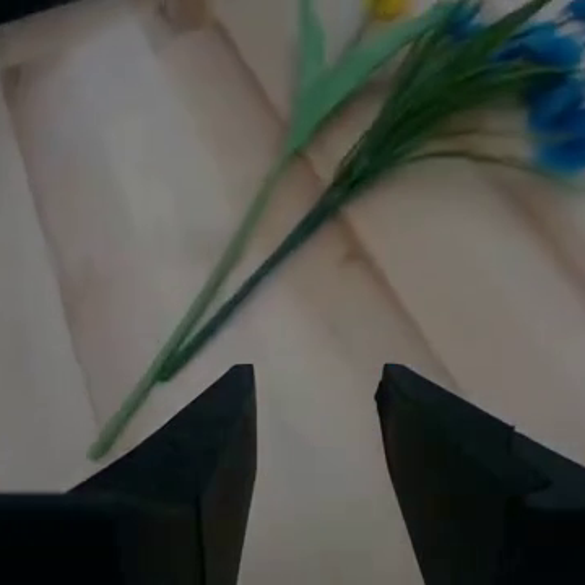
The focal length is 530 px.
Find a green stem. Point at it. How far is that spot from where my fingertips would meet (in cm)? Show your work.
Where the fingertips would meet: pixel (324, 386), depth ≈ 10.9 cm
Green stem: pixel (122, 416), depth ≈ 21.5 cm
Ahead = object depth − fingertip depth = 21.5 − 10.9 = 10.6 cm
Right of the fingertips ≈ -7.2 cm
Down from the fingertips ≈ 3.1 cm
Total distance = √(ahead² + right² + down²) = √(10.6² + (-7.2)² + 3.1²) = 13.2 cm
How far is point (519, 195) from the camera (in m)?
0.253
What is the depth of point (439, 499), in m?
0.077
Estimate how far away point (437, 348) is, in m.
0.220
